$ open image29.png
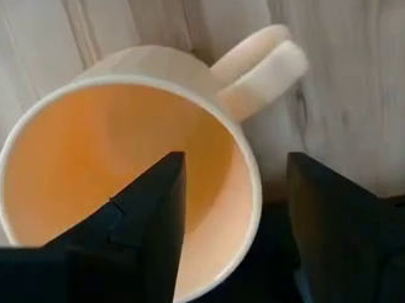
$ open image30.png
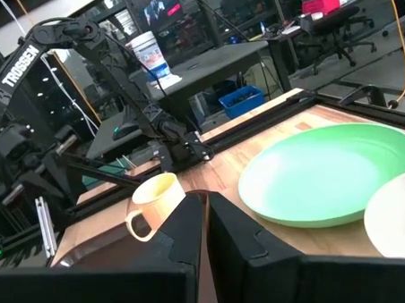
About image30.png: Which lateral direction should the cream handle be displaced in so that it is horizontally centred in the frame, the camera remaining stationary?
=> right
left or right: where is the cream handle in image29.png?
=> right
